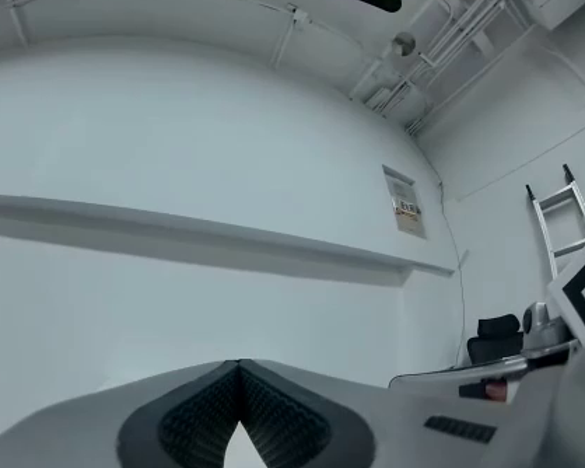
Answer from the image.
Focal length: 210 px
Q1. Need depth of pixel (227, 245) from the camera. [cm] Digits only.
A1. 103.8

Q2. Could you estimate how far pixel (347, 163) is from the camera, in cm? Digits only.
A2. 152.2

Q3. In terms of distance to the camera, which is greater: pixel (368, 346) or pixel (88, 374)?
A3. pixel (368, 346)

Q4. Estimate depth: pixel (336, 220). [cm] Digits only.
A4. 123.8

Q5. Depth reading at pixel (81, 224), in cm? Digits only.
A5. 70.5

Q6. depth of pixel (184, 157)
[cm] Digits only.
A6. 92.5

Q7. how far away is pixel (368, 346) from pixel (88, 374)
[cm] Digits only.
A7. 151.6

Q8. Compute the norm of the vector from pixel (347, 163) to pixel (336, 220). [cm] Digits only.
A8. 53.3

